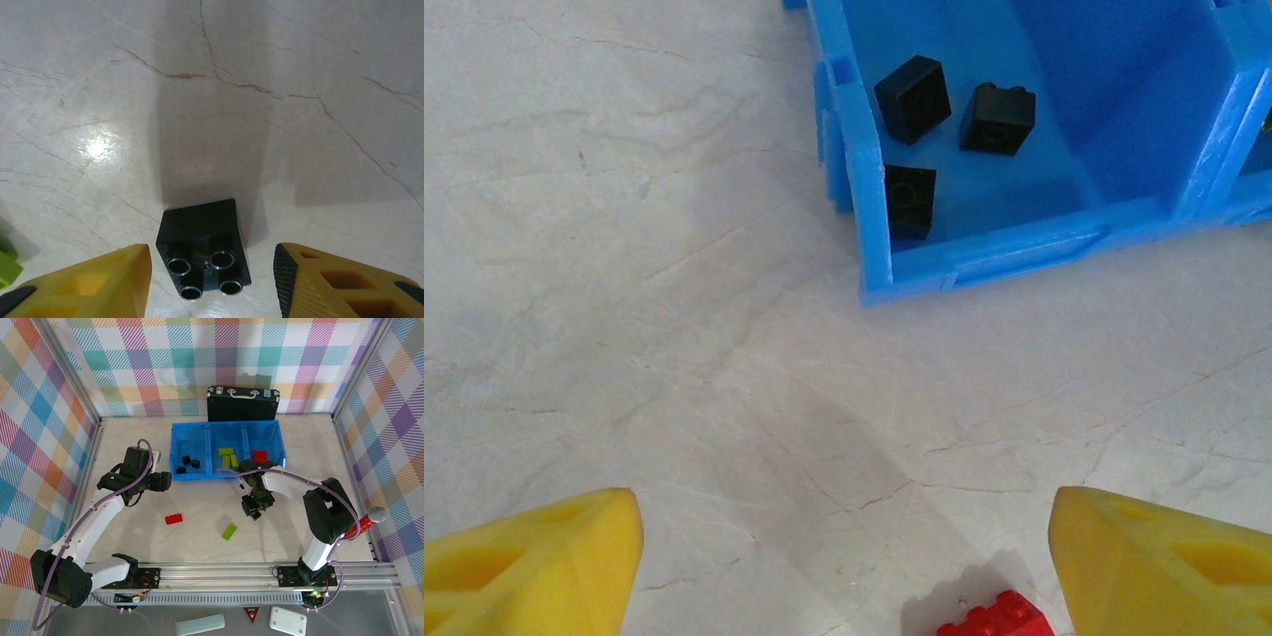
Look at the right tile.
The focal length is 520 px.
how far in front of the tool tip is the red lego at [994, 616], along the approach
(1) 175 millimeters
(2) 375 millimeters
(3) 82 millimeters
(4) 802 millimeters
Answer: (3) 82 millimeters
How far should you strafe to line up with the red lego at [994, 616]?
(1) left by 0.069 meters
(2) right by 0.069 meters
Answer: (2) right by 0.069 meters
